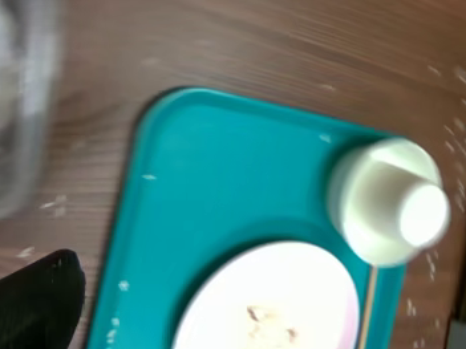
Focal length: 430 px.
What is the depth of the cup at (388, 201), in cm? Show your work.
Real size ≈ 10.5 cm
Endpoints: (355, 151), (421, 250)
Size in the image = √((421 - 355)² + (250 - 151)²) = 119 px
Distance from the camera = focal length × real size / size in the image = 430 × 10.5 / 119 = 37.9 cm
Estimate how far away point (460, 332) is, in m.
0.520
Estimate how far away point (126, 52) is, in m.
0.331
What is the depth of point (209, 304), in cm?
36.4
